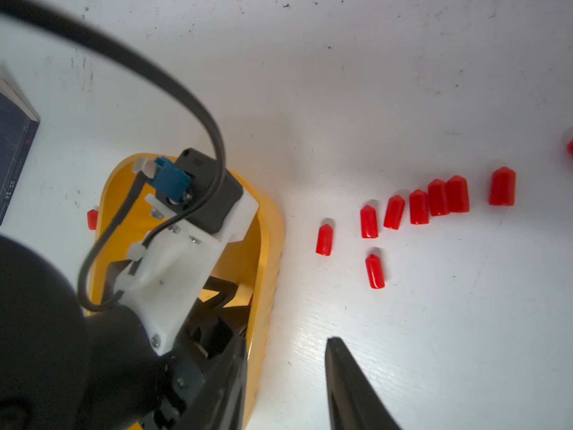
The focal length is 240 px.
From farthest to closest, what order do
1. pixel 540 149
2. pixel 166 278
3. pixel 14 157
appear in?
pixel 14 157
pixel 540 149
pixel 166 278

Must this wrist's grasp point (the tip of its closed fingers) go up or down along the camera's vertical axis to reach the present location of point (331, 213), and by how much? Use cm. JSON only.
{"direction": "up", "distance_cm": 5.1}

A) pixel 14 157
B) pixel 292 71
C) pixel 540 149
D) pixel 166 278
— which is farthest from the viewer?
pixel 14 157

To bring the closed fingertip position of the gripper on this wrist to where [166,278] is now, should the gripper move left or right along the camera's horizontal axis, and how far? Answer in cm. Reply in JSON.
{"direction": "left", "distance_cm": 6.2}

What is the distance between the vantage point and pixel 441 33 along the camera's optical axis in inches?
7.01

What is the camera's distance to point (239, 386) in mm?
85

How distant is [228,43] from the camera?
0.233m

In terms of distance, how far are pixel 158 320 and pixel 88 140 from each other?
29.0cm

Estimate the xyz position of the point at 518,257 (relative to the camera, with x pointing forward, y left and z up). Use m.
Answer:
(0.166, -0.155, -0.026)

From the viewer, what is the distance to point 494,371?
0.561 ft

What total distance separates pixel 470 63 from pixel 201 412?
23.8 cm

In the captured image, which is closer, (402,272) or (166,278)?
(166,278)

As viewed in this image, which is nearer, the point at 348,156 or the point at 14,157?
the point at 348,156

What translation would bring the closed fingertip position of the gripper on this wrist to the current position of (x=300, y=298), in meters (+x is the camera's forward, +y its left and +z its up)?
(0.117, -0.014, -0.018)

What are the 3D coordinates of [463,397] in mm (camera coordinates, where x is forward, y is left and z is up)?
(177, -127, -122)

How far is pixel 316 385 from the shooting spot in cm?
20.9

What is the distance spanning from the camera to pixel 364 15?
0.194 metres

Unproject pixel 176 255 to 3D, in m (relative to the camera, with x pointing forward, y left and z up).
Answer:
(0.130, 0.060, -0.021)

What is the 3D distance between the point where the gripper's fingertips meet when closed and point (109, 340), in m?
0.079

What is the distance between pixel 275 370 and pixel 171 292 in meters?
0.144

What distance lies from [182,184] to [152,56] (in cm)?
22.6

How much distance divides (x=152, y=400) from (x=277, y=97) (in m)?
0.220

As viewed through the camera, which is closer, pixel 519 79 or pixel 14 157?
pixel 519 79

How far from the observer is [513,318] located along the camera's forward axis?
167mm

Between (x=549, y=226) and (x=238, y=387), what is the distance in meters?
0.208

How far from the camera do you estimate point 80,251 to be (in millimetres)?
305

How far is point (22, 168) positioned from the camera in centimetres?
34.2
